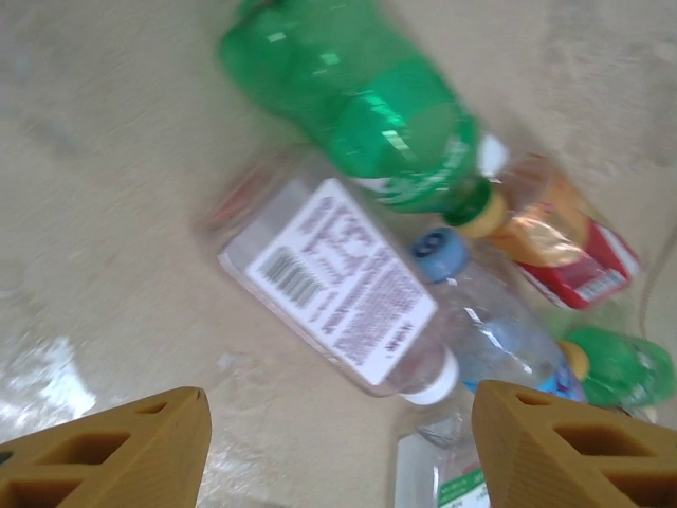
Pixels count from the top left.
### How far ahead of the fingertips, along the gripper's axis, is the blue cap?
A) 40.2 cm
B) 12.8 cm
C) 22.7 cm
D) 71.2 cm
B

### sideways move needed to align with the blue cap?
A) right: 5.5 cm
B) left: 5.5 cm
A

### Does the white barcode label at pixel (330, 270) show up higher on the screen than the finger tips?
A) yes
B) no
A

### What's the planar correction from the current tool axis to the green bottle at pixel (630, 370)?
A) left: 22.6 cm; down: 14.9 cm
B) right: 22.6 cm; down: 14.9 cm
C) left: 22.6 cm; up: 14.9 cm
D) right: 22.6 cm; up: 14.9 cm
B

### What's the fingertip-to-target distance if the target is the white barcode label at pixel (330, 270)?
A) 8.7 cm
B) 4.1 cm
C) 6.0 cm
A

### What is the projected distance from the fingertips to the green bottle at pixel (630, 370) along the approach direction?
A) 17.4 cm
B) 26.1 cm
A

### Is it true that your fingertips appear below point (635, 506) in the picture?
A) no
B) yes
A

